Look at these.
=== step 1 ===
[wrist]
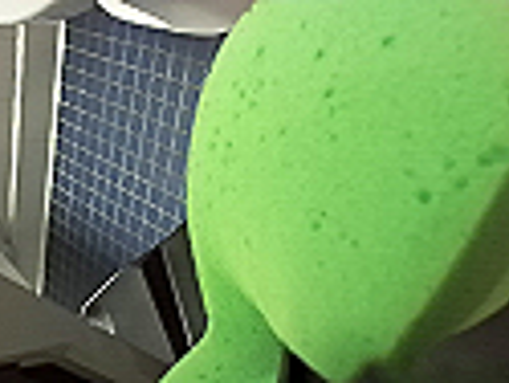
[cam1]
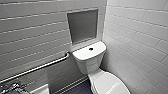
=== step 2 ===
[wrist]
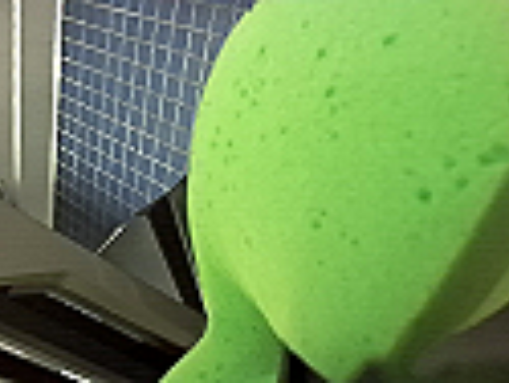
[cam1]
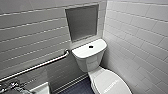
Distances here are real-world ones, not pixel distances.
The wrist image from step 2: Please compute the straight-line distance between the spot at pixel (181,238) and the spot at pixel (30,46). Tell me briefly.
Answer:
About 79.7cm.
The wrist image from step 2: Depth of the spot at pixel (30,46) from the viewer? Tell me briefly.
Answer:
Approximately 96.2cm.
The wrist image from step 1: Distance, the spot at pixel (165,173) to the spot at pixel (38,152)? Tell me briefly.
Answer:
Just about 49.9cm.
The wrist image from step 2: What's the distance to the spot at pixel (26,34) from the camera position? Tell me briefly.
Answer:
Looks like 94.3cm.
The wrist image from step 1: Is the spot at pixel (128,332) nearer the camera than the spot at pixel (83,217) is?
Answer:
yes
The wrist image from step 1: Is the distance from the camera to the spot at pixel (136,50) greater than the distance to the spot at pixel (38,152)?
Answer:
no
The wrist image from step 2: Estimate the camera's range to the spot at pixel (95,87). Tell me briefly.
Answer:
I'd say 94.9cm.
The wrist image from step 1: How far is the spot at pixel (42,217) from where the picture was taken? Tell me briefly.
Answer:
The spot at pixel (42,217) sits about 117.3cm away.
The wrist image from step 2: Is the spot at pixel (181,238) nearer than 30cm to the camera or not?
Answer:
no
